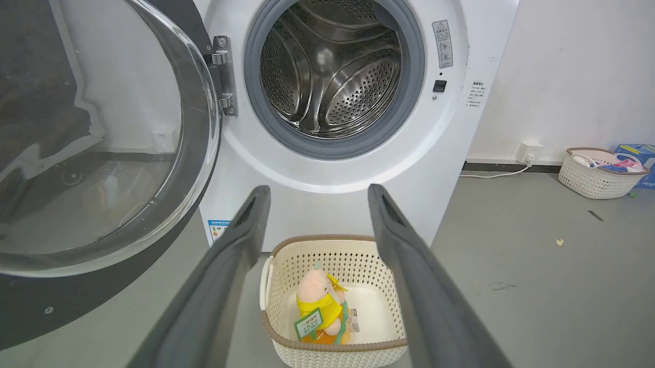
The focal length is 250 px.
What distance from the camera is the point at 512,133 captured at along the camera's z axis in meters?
1.094

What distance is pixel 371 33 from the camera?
0.733 metres

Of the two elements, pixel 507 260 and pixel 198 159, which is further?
pixel 507 260

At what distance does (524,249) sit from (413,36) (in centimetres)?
75.7

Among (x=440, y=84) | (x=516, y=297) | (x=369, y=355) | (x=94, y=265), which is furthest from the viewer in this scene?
(x=516, y=297)

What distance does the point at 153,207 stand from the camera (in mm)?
352

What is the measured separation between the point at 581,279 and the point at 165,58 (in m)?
1.098

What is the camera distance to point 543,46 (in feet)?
2.977

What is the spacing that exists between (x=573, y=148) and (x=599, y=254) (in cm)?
61.5

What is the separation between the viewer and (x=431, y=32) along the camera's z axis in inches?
16.94

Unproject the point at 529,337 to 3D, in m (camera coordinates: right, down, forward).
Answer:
(0.470, 0.363, 0.538)

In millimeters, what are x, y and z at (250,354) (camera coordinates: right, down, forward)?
(-146, 354, 492)

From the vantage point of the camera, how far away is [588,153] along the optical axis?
1.082 metres

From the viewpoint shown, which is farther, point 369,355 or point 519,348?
point 519,348

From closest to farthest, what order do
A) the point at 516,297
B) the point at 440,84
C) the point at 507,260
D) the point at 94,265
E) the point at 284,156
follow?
1. the point at 94,265
2. the point at 440,84
3. the point at 284,156
4. the point at 516,297
5. the point at 507,260

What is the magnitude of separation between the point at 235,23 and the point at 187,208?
319 mm

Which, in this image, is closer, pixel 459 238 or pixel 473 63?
pixel 473 63

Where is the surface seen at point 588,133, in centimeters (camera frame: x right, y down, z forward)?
(123.8, -21.0, 109.6)

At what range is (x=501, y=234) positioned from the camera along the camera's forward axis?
2.705ft

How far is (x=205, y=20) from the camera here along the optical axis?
1.334ft

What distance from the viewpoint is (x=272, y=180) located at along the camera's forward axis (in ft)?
1.820

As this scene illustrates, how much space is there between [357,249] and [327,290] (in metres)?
0.149

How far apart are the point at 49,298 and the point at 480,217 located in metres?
1.087
